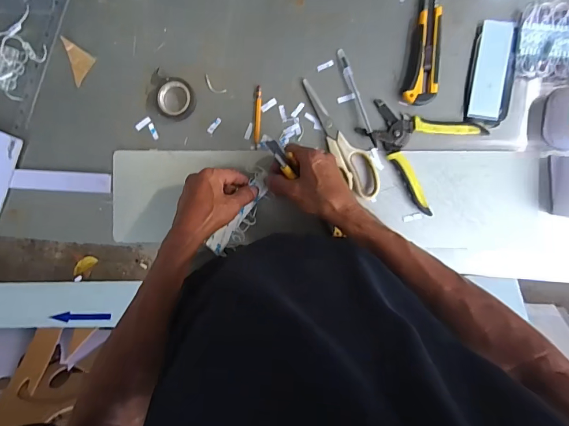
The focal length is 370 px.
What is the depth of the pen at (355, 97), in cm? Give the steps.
Edge pixels: (339, 48), (374, 146)
Actual size across the view: about 14.9 cm
Size in pixels = sqrt((374 - 339)^2 + (146 - 48)^2) = 104 px
Distance = focal length * actual size / size in pixels = 370 * 14.9 / 104 = 53.0 cm
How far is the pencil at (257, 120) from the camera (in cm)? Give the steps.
Edge pixels: (258, 85), (256, 147)
Actual size across the view: about 9.2 cm
Size in pixels = sqrt((258 - 256)^2 + (147 - 85)^2) = 62 px
Distance = focal length * actual size / size in pixels = 370 * 9.2 / 62 = 54.9 cm
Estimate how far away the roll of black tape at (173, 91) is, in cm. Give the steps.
Edge pixels: (157, 68), (185, 118)
Actual size across the view: about 8.5 cm
Size in pixels = sqrt((185 - 157)^2 + (118 - 68)^2) = 57 px
Distance = focal length * actual size / size in pixels = 370 * 8.5 / 57 = 55.2 cm
